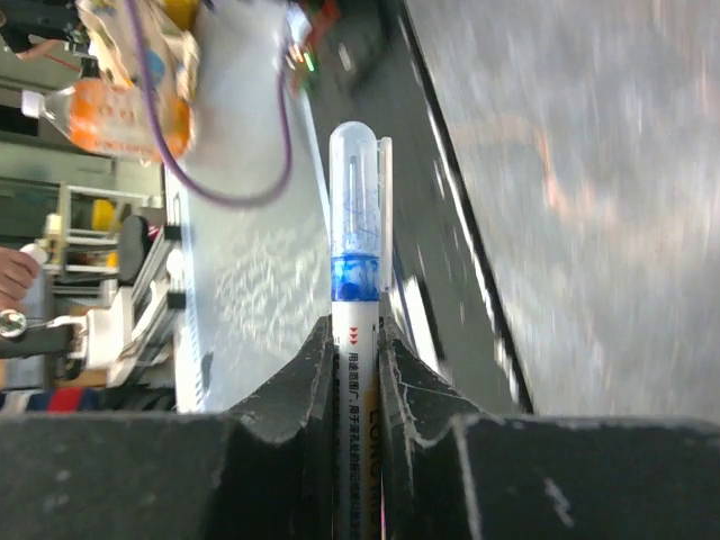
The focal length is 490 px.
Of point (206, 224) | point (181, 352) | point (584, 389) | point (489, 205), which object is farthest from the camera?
point (181, 352)

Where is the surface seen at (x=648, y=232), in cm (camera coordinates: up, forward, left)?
(1.4, 18.1, -10.9)

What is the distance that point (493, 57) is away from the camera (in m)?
0.249

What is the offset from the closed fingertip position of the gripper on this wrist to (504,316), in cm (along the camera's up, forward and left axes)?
(-0.5, 8.6, -7.0)

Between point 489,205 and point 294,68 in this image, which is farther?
point 294,68

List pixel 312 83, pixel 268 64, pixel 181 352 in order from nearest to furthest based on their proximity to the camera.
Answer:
1. pixel 312 83
2. pixel 268 64
3. pixel 181 352

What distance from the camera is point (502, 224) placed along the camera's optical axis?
0.238 meters

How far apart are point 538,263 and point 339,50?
23.6cm

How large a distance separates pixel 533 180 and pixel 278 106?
29.2 centimetres

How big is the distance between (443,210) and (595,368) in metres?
0.117

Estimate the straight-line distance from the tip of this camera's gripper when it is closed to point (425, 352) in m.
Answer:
0.139

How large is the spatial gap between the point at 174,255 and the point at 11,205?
4580 millimetres

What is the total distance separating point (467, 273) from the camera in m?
0.256

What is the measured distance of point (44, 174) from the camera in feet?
14.533

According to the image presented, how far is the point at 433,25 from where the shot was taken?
28.8 centimetres

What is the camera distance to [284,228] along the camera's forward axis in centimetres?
43.4

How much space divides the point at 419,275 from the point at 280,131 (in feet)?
0.781

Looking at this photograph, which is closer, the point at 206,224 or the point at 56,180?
the point at 206,224

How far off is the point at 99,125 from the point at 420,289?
54.2 centimetres

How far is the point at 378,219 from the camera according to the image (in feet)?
0.385

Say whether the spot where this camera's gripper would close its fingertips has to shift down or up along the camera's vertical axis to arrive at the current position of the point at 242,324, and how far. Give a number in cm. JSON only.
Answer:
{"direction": "down", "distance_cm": 3.9}

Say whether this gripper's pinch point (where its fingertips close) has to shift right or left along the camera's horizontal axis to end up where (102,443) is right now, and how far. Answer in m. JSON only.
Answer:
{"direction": "left", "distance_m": 0.018}

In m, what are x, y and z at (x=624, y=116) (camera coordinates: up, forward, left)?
(0.061, 0.191, -0.105)

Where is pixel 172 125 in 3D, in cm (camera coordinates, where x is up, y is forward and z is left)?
(20.2, 68.1, 26.2)

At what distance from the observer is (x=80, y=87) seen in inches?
24.26

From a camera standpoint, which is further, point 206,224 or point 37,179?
point 37,179

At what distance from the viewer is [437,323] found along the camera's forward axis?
0.272 m
